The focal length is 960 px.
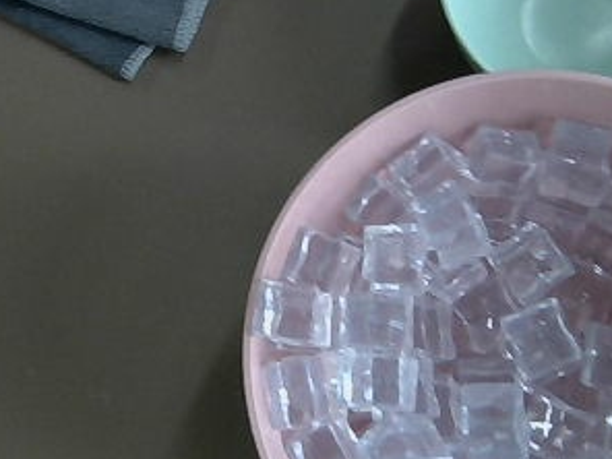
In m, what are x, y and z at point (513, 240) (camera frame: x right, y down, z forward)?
(0.079, 0.004, 0.370)

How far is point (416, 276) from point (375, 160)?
0.049 metres

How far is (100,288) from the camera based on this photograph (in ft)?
1.428

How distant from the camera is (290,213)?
324 mm

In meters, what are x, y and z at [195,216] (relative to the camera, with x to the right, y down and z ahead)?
(-0.051, -0.006, 0.439)

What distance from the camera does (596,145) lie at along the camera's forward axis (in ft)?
1.180

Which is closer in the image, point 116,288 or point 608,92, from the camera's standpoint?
point 608,92

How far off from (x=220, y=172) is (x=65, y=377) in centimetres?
11.7

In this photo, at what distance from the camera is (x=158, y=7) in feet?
1.493

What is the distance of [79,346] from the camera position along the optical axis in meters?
0.430

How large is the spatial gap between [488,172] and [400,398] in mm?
90

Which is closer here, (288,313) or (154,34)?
(288,313)

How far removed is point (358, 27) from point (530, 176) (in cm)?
13.0

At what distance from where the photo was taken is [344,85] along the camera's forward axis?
1.469ft

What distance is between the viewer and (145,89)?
455 mm

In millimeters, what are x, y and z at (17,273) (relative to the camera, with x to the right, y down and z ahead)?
(-135, 21, 440)

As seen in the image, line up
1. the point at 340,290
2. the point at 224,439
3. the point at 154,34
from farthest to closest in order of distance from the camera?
the point at 154,34 → the point at 224,439 → the point at 340,290

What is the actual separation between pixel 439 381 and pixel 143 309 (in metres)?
0.144

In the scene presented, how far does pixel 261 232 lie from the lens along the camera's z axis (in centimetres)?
43.6

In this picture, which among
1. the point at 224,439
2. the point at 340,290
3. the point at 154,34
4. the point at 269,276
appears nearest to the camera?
the point at 269,276

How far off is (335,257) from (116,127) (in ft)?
0.519

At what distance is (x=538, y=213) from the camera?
370 mm

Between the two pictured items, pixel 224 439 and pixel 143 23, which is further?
pixel 143 23
